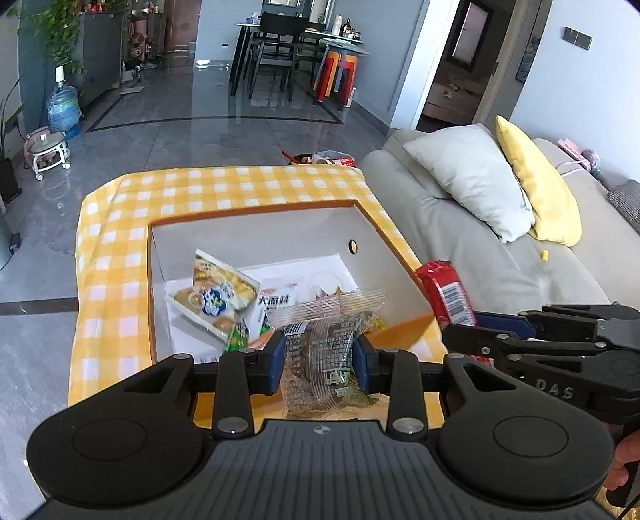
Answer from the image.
Seen from the camera, the spot at (485, 238) lies at a depth of 0.682 m.
The camera sees the spot at (500, 58) at a depth of 1.953 m.
Of the spot at (459, 98) and the spot at (231, 286), the one farther from the camera is the spot at (459, 98).
Along the camera's viewing axis, the spot at (303, 314) is 0.152 m out.
In camera coordinates, the spot at (135, 379) has a depth of 0.074 m.
Going straight from the spot at (231, 286) to the spot at (303, 314) covers 0.234 m.
The depth of the spot at (147, 121) is 1.767 m.
